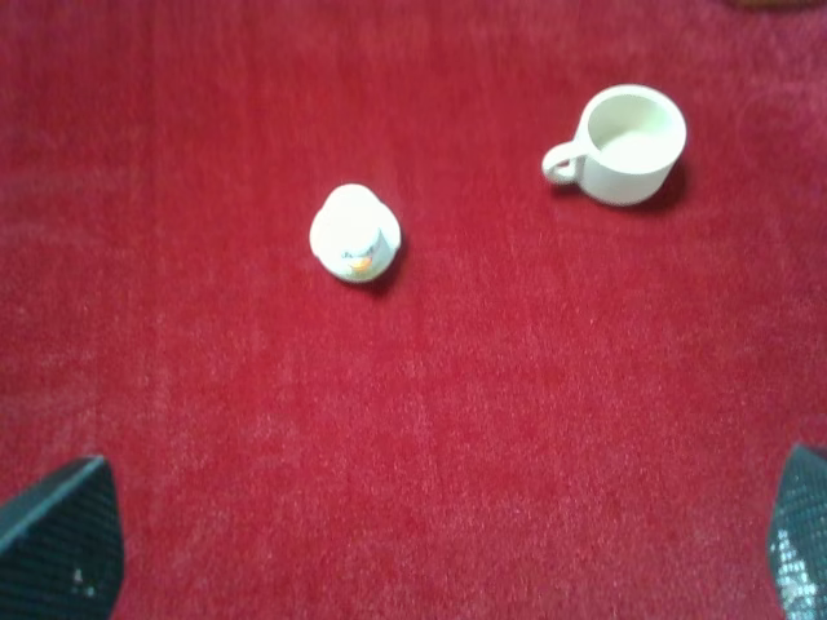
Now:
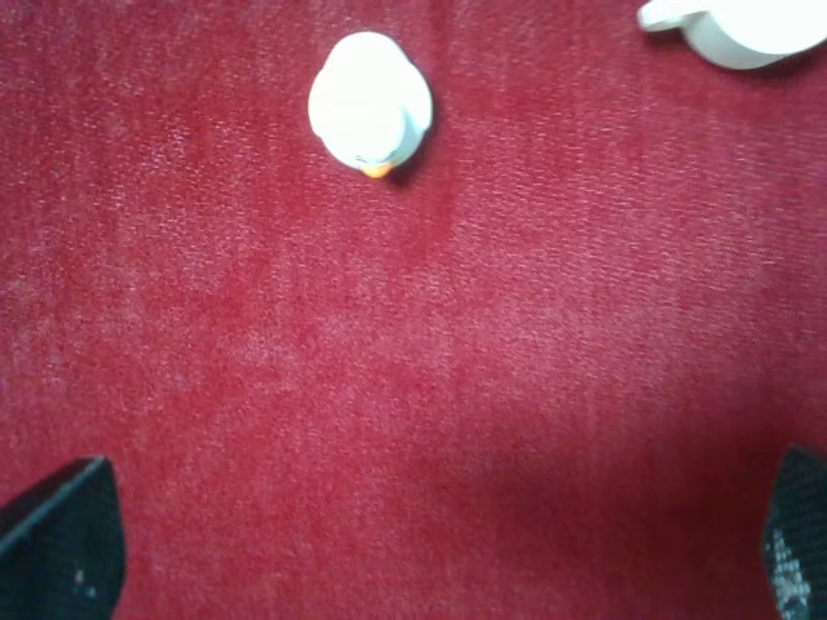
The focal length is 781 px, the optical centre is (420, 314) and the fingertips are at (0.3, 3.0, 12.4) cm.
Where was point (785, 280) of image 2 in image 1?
[697, 351]
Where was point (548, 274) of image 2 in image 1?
[503, 355]
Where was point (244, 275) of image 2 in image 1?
[255, 369]
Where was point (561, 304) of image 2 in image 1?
[517, 378]
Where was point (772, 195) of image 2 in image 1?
[670, 291]
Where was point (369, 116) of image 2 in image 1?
[354, 222]
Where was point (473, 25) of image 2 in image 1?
[428, 189]
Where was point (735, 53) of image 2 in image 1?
[614, 183]
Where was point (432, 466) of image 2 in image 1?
[418, 526]
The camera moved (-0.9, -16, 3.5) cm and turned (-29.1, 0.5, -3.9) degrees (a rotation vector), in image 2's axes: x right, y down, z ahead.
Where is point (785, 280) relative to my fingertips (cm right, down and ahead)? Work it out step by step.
In image 1: (697, 351)
Lens distortion: small
With the camera's turn undone = (697, 351) rotated by (29.1, -0.5, 3.9) degrees = (730, -50)
Shift in y = -50 - 280 = -330 px
Pixels from centre = -50 - 314 = -364 px
Depth = (focal length × move down - pixels from centre × move ahead) / shift = (781 × (-16) - (-364) × 3.5) / (-330) = (-12496 - (-1274)) / (-330) = -11222 / (-330) = 34.0 cm
Right of the camera ≈ 15.6 cm
Down from the camera ≈ -1.4 cm
Offset = (right, down, depth) - fingertips = (15.6, -1.4, 34.0) - (0.3, 3.0, 12.4) = (15.3, -4.4, 21.6) cm
Would closing now pinch that exact spot? no
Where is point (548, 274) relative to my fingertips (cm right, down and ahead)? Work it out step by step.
In image 1: (503, 355)
Lens distortion: small
With the camera's turn undone = (503, 355) rotated by (29.1, -0.5, 3.9) degrees = (516, -62)
Shift in y = -62 - 274 = -336 px
Pixels from centre = -62 - 314 = -376 px
Depth = (focal length × move down - pixels from centre × move ahead) / shift = (781 × (-16) - (-376) × 3.5) / (-336) = (-12496 - (-1316)) / (-336) = -11180 / (-336) = 33.3 cm
Right of the camera = (x - centre x) × depth / focal length = (548 - 420) × 33.3 / 781 = 5.5 cm
Down from the camera = (y - centre y) × depth / focal length = (274 - 314) × 33.3 / 781 = -1.7 cm
Offset = (right, down, depth) - fingertips = (5.5, -1.7, 33.3) - (0.3, 3.0, 12.4) = (5.2, -4.7, 20.9) cm
Would closing now pinch that exact spot? no
